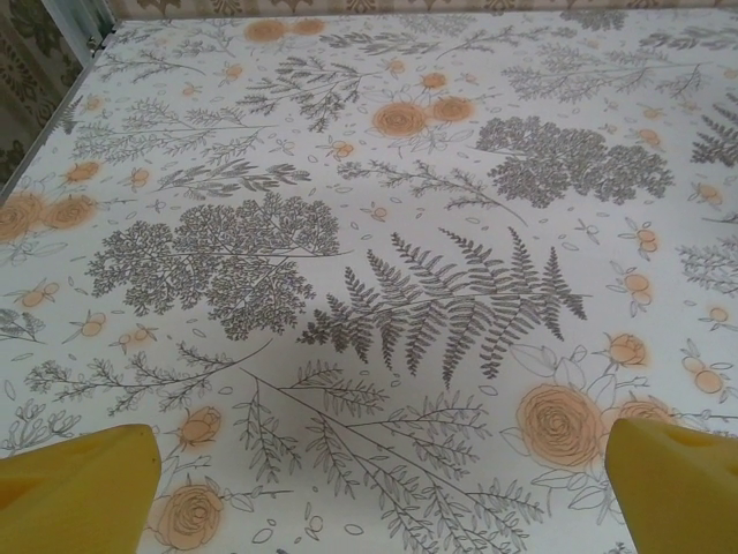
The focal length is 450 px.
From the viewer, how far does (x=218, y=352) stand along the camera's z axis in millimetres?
243

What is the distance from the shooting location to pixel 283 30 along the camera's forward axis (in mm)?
419

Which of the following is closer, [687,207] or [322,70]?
[687,207]

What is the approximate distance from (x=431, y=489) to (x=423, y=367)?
0.058 metres

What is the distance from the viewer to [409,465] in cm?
20.8

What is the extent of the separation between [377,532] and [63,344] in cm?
19.8

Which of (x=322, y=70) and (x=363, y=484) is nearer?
(x=363, y=484)

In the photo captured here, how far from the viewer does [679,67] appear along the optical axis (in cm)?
36.3

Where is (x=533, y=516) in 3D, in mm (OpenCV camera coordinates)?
(70, 104, 194)

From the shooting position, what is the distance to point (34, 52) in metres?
0.425

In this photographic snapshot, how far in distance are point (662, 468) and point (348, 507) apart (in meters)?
0.153

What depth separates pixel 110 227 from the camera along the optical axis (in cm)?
29.6

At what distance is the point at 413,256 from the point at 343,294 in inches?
1.92

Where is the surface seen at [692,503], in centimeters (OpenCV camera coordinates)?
(5.1, 3.6, 7.1)

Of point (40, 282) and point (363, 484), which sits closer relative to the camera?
point (363, 484)

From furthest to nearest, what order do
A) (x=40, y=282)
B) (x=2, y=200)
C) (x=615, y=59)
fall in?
1. (x=615, y=59)
2. (x=2, y=200)
3. (x=40, y=282)

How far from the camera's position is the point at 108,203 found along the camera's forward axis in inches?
12.11

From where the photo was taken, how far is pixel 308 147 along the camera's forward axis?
1.082 feet

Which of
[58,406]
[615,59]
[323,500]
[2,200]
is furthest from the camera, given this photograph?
[615,59]

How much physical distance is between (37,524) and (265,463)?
0.157 meters

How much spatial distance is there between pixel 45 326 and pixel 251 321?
121 mm

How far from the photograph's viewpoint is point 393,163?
1.036 ft

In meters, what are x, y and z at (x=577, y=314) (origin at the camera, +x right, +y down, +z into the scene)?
(0.112, 0.020, 0.246)
